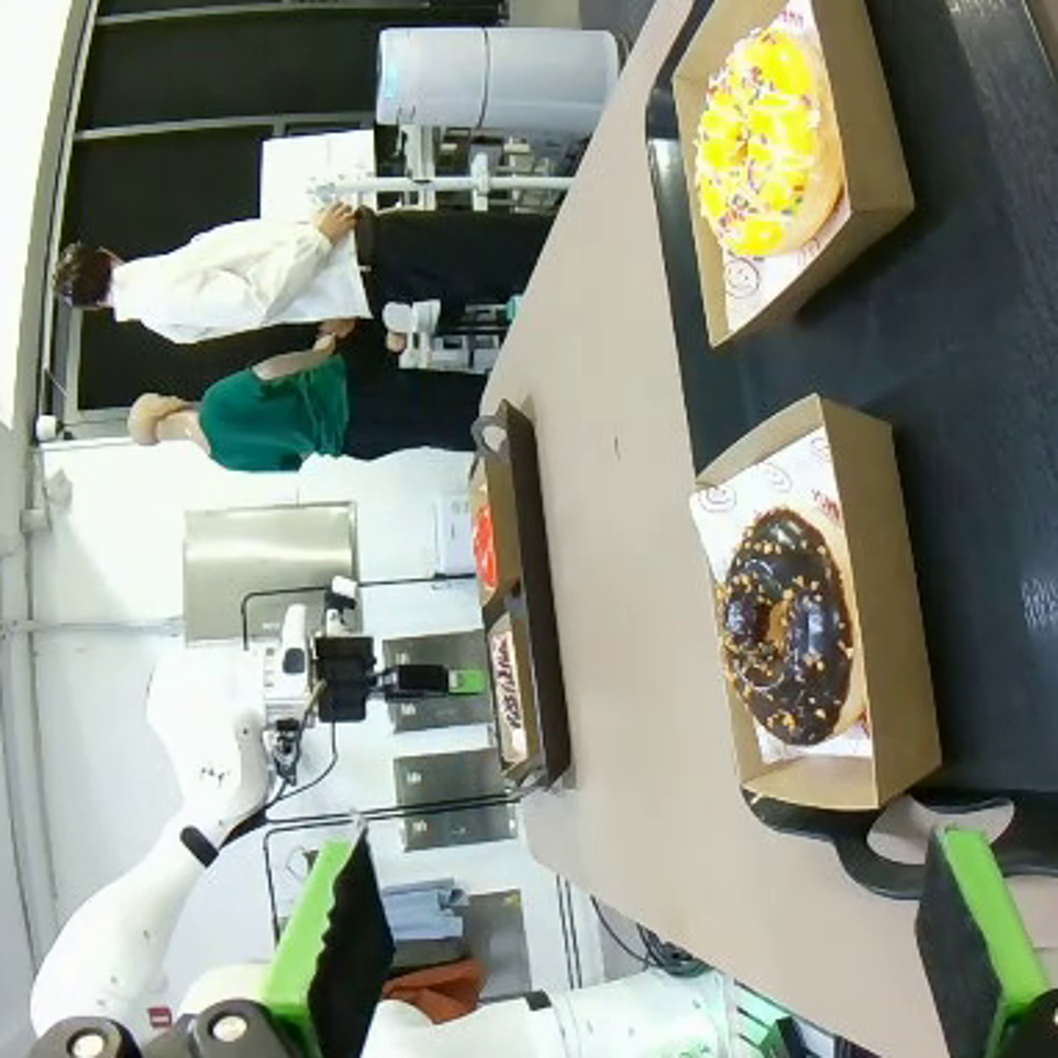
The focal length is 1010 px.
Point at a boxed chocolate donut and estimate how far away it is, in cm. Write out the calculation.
Location: (801, 524)
Opposite edges: (780, 413), (850, 809)
Apparent size = sqrt((850 - 780)^2 + (809 - 413)^2) = 402 px
Physical size: about 14.6 cm
Depth = focal length * physical size / apparent size = 1010 * 14.6 / 402 = 36.7 cm
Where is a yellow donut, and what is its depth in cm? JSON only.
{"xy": [765, 145], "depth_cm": 35.5}
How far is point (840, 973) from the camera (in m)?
0.428
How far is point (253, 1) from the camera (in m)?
4.195
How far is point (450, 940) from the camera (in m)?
4.046
